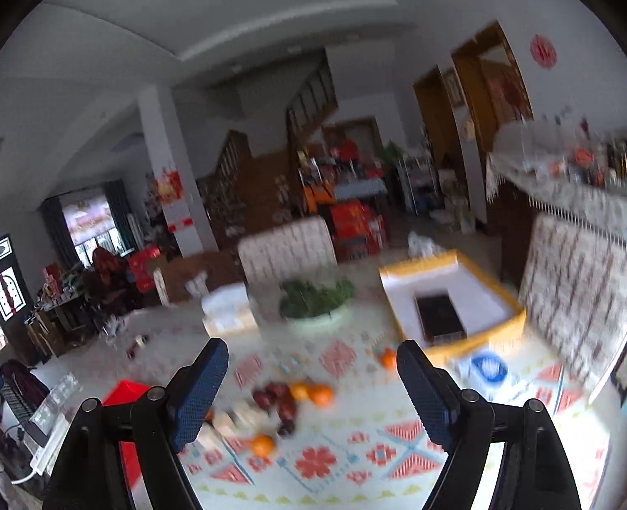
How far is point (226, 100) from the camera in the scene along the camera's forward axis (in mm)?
4203

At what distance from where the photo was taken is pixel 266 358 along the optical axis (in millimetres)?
496

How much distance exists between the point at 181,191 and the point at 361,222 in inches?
78.47

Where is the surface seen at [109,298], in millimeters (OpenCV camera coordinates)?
(-2920, 560, 2757)

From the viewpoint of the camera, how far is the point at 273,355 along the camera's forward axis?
1.636 ft

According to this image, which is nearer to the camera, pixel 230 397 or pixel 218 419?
pixel 218 419

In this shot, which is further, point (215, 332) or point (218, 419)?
point (215, 332)

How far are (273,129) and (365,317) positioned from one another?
5.108m

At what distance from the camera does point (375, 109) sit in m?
4.323

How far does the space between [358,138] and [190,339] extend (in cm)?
481.7

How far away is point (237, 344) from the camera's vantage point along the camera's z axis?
57.0 centimetres

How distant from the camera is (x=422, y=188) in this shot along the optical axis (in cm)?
371.5

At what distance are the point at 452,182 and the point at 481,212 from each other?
812mm

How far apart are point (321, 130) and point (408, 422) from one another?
4.783 metres

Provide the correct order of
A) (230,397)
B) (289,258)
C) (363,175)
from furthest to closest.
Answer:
(363,175)
(289,258)
(230,397)

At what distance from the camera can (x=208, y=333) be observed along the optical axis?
24.77 inches

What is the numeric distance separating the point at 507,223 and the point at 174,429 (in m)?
1.925

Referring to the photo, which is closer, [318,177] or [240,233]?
[318,177]

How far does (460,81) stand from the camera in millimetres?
1958

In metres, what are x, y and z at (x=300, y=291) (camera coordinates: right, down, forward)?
(-0.030, 0.087, 0.608)

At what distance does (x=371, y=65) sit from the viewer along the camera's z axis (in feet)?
11.530

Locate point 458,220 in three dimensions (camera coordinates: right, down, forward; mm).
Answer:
(1864, -477, 2899)

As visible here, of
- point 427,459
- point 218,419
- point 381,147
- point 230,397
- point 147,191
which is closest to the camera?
point 427,459
